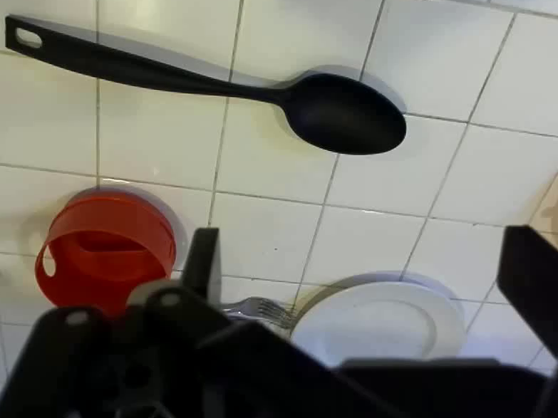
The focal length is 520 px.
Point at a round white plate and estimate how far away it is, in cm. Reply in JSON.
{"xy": [380, 323], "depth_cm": 61.7}
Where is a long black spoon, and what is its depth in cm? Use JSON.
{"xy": [176, 80], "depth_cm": 41.2}
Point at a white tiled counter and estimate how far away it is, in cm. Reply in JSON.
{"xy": [155, 135], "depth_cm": 47.7}
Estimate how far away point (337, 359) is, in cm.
65.2
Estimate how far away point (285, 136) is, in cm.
48.3
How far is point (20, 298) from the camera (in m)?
0.59
